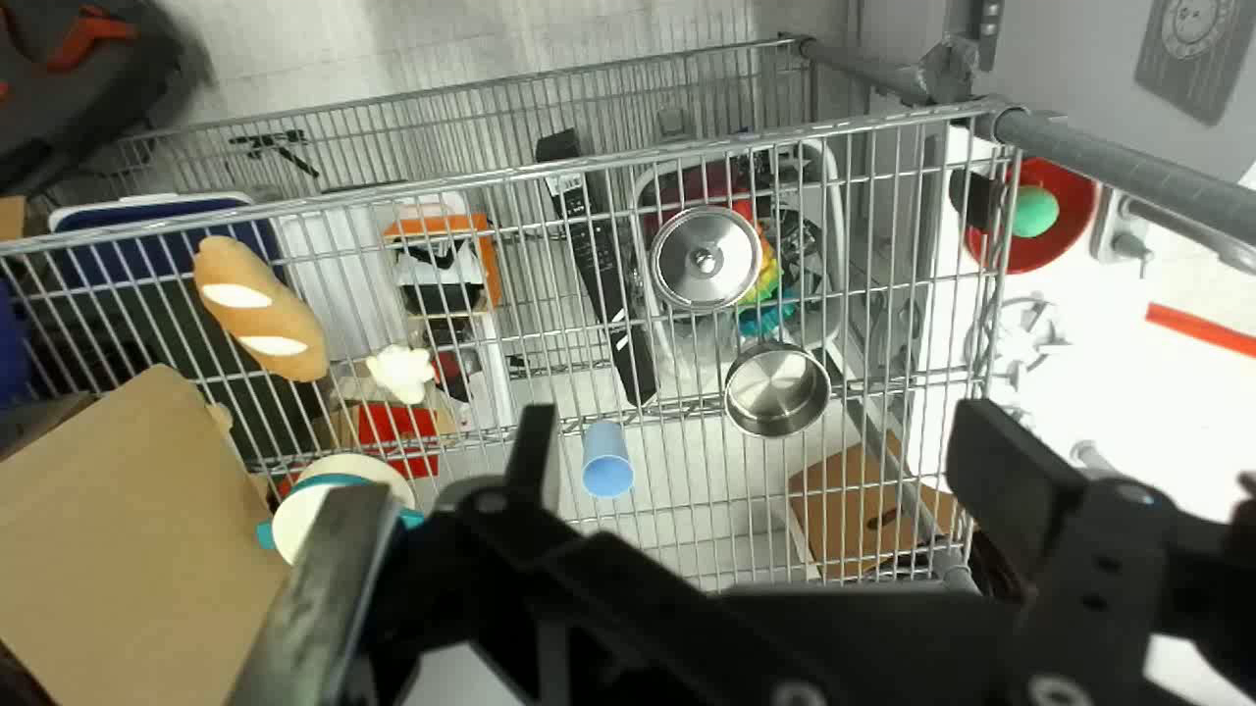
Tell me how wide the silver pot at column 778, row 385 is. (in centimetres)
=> About 9.7 centimetres.
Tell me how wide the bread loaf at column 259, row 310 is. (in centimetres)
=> About 6.0 centimetres.
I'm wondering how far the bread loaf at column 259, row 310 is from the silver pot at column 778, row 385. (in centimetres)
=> About 45.0 centimetres.
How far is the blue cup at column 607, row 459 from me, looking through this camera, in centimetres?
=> The blue cup at column 607, row 459 sits about 65.3 centimetres away.
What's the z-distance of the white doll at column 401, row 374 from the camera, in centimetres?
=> Estimated at 62.0 centimetres.
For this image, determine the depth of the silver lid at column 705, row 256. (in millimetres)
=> 615 millimetres or so.
